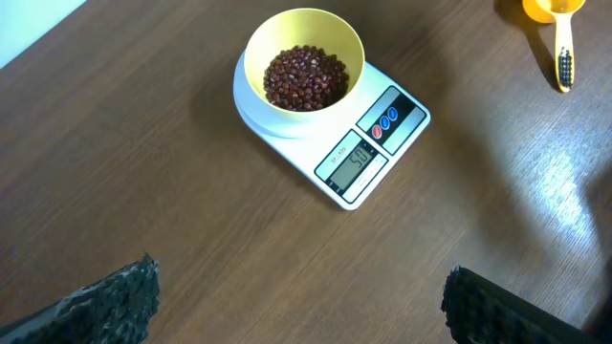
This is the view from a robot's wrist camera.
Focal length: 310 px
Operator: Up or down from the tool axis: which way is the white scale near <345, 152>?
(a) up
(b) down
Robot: (b)
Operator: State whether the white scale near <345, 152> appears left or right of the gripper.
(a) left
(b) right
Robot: (b)
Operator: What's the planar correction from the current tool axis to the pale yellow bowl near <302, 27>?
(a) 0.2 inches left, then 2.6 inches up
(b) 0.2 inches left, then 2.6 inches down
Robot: (a)
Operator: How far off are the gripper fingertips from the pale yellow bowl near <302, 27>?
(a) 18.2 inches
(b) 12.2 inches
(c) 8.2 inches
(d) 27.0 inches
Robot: (b)
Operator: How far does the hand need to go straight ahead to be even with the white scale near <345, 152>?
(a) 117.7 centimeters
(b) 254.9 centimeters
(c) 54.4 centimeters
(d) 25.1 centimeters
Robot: (d)
